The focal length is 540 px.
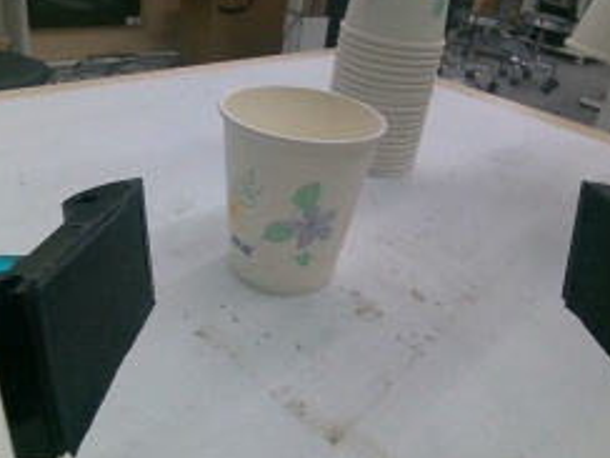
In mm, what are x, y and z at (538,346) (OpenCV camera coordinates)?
(107, 54, 250)

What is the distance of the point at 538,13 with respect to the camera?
362.2 cm

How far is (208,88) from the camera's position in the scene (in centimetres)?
50.0

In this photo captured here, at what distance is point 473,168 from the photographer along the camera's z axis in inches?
16.59

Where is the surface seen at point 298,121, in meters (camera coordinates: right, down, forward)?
(-0.003, -0.054, 0.268)

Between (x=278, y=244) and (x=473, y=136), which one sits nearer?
(x=278, y=244)

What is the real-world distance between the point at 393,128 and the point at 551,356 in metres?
0.182

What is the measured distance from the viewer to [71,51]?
8.253 ft

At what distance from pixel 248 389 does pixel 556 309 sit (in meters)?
0.167

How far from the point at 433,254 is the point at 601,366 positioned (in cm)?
9.9

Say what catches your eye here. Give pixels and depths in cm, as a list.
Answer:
- single cup (298, 206): 22.5 cm

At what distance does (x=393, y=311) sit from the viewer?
0.844 feet

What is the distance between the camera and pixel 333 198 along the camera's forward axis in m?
0.229

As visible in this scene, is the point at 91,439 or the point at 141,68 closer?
the point at 91,439

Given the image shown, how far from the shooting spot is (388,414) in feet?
0.670

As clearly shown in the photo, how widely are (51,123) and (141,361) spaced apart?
0.244 metres

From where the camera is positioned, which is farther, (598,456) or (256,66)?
(256,66)

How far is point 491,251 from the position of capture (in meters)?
0.317
